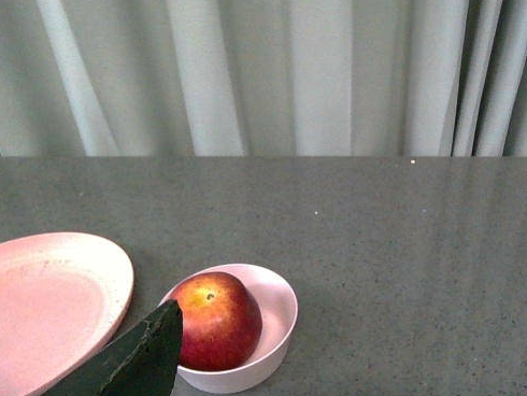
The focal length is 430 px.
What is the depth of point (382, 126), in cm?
69.1
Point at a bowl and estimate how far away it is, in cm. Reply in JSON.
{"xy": [274, 296], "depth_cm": 40.2}
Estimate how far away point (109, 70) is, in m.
0.63
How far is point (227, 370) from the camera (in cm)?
34.6
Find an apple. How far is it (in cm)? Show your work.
Location: (222, 317)
Endpoints: (210, 272), (225, 369)
Apparent span = sqrt((225 - 210)^2 + (369 - 272)^2) = 98 px
Physical span ≈ 7.8 cm
Depth = focal length * physical span / apparent span = 430 * 7.8 / 98 = 34.2 cm
